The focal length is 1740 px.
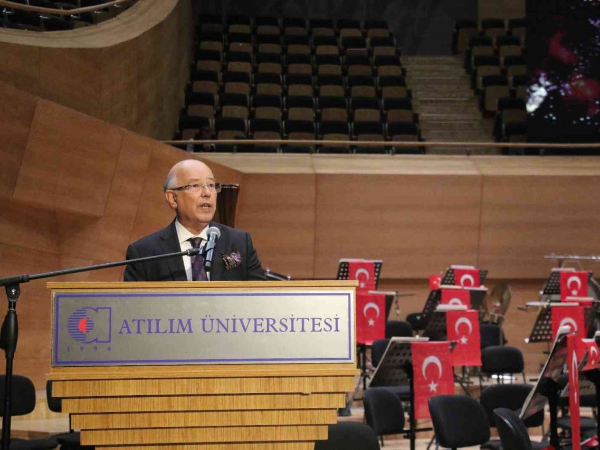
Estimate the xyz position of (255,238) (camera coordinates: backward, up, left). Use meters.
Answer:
(-22.35, -0.17, 0.58)

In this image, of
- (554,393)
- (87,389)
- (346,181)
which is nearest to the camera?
(87,389)

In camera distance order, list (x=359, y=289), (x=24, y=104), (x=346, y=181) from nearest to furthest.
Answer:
(x=24, y=104) < (x=359, y=289) < (x=346, y=181)

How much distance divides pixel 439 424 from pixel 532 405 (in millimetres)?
524

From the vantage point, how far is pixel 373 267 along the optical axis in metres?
18.3

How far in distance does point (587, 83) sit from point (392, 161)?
2833mm

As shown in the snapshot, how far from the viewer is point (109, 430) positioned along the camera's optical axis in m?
4.51

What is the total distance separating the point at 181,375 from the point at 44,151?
8.50m

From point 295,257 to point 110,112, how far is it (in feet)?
20.8

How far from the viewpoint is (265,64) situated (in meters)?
26.3

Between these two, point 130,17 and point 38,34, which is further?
point 130,17

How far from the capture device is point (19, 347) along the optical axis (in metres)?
13.4

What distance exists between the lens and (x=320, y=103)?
24827 mm

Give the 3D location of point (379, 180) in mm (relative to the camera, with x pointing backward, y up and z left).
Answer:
(-22448, 574, -1031)

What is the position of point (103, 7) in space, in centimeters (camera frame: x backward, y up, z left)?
(-1635, 205, 185)

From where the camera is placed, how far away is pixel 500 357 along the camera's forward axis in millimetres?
14523

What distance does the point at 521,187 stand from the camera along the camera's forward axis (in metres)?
22.5

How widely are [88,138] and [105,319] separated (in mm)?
9263

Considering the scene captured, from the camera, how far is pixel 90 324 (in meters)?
4.51

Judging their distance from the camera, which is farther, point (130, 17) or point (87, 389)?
point (130, 17)

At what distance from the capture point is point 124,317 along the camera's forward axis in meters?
4.54

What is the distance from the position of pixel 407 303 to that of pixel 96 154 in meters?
9.26
